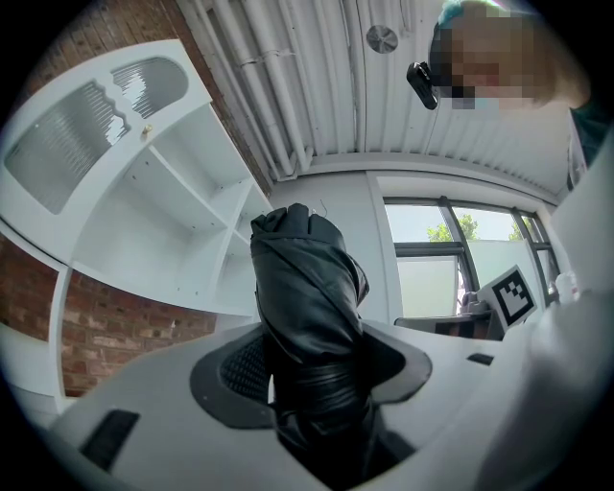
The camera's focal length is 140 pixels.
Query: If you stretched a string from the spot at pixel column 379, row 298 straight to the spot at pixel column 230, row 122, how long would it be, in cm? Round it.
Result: Roughly 166 centimetres.
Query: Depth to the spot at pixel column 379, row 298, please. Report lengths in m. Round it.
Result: Roughly 0.85 metres.
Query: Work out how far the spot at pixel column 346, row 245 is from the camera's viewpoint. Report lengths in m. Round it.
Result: About 1.06 metres from the camera.
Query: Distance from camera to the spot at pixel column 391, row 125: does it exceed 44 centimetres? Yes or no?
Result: yes
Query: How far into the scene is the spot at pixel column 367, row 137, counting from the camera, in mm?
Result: 1243 millimetres from the camera.
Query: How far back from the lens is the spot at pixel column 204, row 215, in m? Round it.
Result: Close to 0.45 metres.
